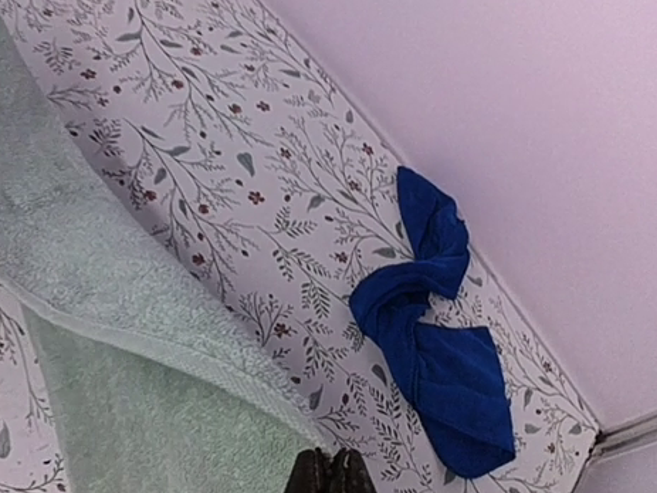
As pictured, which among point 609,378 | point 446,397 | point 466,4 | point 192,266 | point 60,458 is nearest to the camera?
point 60,458

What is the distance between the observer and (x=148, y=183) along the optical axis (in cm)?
43.5

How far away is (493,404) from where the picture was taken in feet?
1.509

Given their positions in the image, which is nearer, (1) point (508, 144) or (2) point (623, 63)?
(2) point (623, 63)

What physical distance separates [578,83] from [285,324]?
15.77 inches

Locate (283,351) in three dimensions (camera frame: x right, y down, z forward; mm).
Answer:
(-40, 92, 417)

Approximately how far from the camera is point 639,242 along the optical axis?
479mm

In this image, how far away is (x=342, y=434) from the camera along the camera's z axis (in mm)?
401

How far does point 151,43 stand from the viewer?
0.533 metres

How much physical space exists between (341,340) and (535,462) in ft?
0.904

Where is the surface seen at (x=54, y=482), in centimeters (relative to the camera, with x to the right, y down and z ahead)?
(-19.0, 16.7, 27.4)

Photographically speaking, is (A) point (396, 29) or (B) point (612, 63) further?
(A) point (396, 29)

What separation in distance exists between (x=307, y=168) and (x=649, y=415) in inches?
22.07

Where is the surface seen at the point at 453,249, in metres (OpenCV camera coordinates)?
(0.139, 0.004, 0.527)

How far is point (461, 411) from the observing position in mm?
448

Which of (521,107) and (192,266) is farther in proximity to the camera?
(521,107)

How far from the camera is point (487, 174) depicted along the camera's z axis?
1.908 ft

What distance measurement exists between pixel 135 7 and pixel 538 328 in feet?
2.259

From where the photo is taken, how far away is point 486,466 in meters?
0.444

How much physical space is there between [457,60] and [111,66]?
16.22 inches

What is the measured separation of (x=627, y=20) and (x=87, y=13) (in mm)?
632

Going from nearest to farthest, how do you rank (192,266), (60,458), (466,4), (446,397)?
(60,458)
(192,266)
(446,397)
(466,4)

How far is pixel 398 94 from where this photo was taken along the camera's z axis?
2.044 ft
